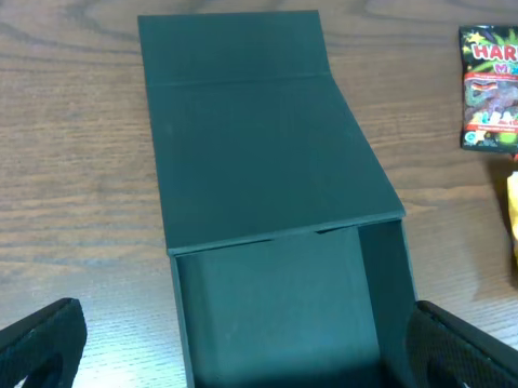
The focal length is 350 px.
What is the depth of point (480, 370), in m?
0.066
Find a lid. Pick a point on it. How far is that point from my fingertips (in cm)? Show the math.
Where the fingertips would meet: pixel (238, 318), depth ≈ 9.5 cm
Lid: pixel (269, 171), depth ≈ 30.2 cm
Ahead = object depth − fingertip depth = 30.2 − 9.5 = 20.7 cm
Right of the fingertips ≈ 2.4 cm
Down from the fingertips ≈ -5.3 cm
Distance = √(ahead² + right² + down²) = √(20.7² + 2.4² + (-5.3)²) = 21.5 cm
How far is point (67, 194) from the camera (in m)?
0.324
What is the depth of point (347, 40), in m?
0.401
